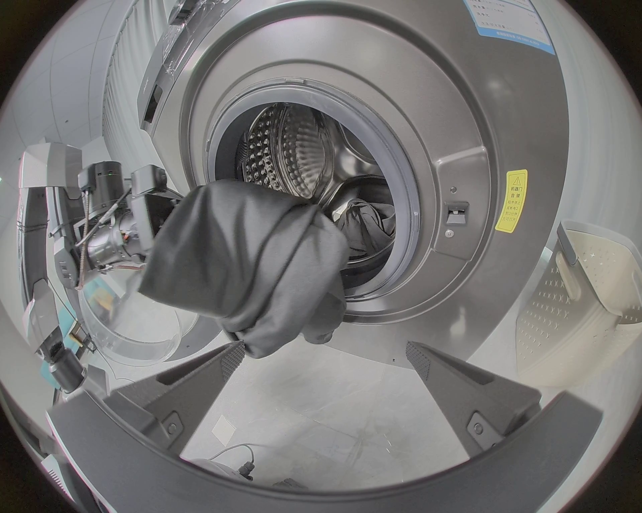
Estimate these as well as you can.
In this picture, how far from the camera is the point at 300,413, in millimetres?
approx. 388 millimetres

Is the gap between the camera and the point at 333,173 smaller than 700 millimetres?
yes

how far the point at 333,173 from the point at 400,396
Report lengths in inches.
approx. 24.3 inches

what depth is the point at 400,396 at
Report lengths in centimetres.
approx. 34.8 centimetres

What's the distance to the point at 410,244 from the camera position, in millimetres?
approx. 166 millimetres

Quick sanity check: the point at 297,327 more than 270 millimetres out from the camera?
no

